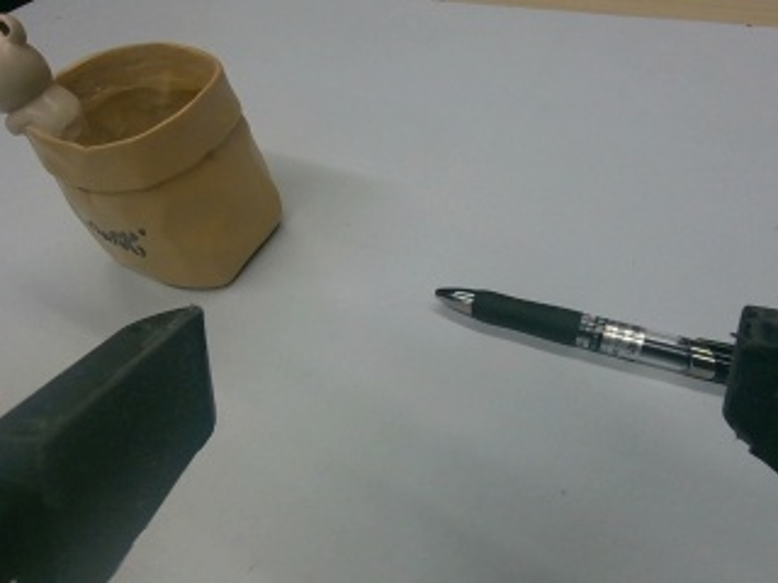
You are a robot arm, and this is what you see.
What's your best estimate of how long the tan bear-trimmed cup at pixel (161, 176) is? (in centimetres)
10.3 centimeters
3.4 centimeters wide hole, the tan bear-trimmed cup at pixel (161, 176) pass or not
Reply YES or NO.
NO
what is distance between the pen at pixel (696, 358) and the tan bear-trimmed cup at pixel (161, 176)
(in centimetres)
18.7 centimeters
